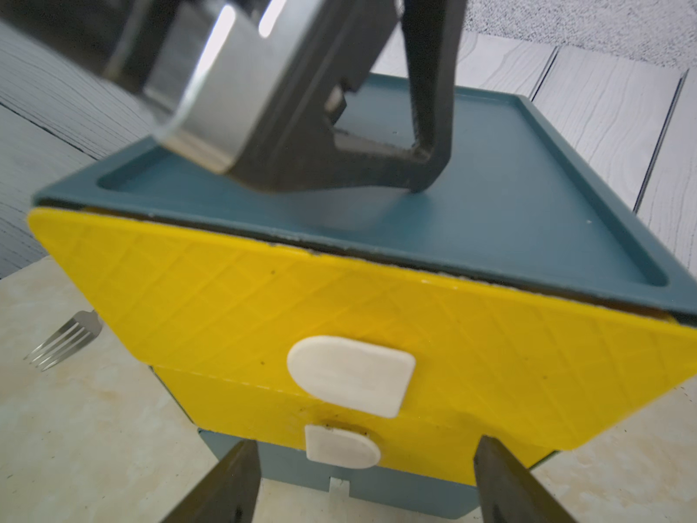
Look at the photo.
how far is it the spot at pixel (623, 253) to the spot at pixel (568, 197)
[1] 6.5 cm
[2] 1.6 cm
[3] 3.2 cm
[4] 13.3 cm
3
Is the spot at pixel (623, 253) nearer to the point the photo was taken from than the spot at pixel (568, 197)?
[1] No
[2] Yes
2
Estimate depth: the spot at pixel (206, 280).
[1] 17.9 cm
[2] 8.9 cm
2
Compare the depth of the spot at pixel (243, 365) and the spot at pixel (30, 94). Which is farther?
[1] the spot at pixel (30, 94)
[2] the spot at pixel (243, 365)
1
Where along the depth axis is the spot at pixel (441, 359), counting from the camera?
[1] 15.2 cm
[2] 5.1 cm
[3] 8.8 cm
3
What's the range from the camera to the spot at pixel (118, 186)?
[1] 3.2 cm
[2] 9.6 cm
[3] 5.6 cm
[4] 16.6 cm
2
